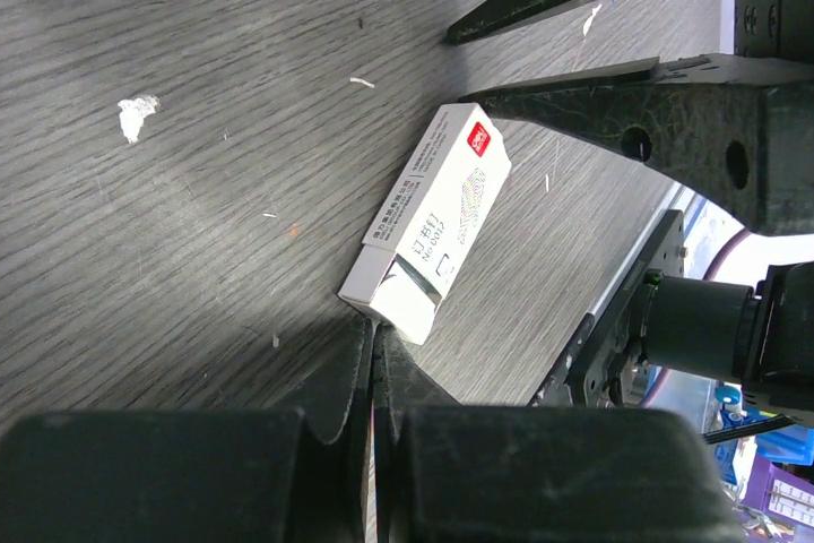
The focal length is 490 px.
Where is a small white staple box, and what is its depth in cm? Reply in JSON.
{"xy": [423, 231], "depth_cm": 14.2}
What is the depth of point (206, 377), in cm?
11.6
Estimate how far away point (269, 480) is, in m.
0.032
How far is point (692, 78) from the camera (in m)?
0.091
